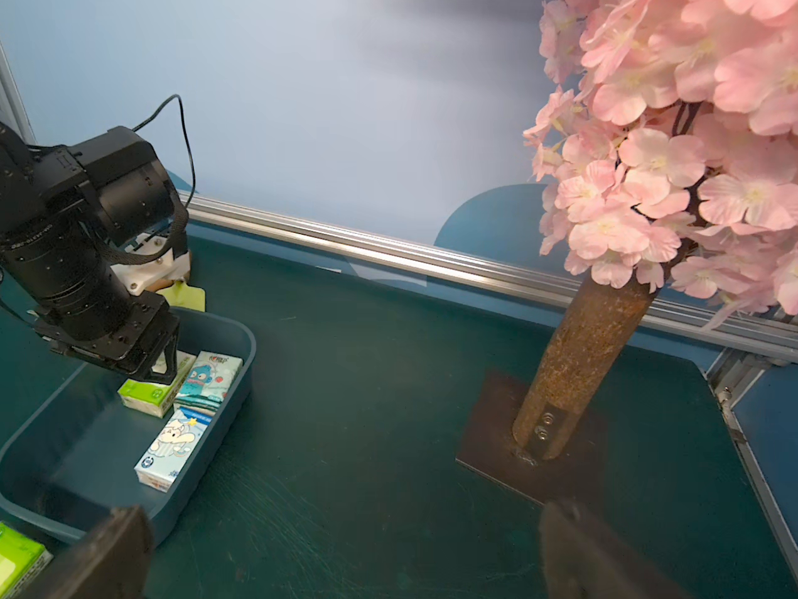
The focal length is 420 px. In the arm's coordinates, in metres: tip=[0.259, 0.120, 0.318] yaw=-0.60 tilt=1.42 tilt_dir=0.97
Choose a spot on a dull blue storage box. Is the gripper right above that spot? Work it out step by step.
Dull blue storage box: pixel (62, 474)
Going straight down, the gripper lands: below the image
Error right in the image ≈ -0.266 m
Error up in the image ≈ 0.197 m
Image right, in the arm's axes = (cos(yaw), sin(yaw)) = (cos(-0.60), sin(-0.60)) = (0.825, -0.565)
Image up, in the arm's axes = (-sin(yaw), cos(yaw)) = (0.565, 0.825)
Move = error right × image right + error up × image up = -0.266 × (0.825, -0.565) + 0.197 × (0.565, 0.825) = (-0.108, 0.313) m
Target = tip + move = (0.259, 0.120) + (-0.108, 0.313) = (0.151, 0.433) m
Length of the move = √((-0.108)² + 0.313²) = 0.331 m
Lined up (within 0.02 m)? 0.331 ≥ 0.02, so no
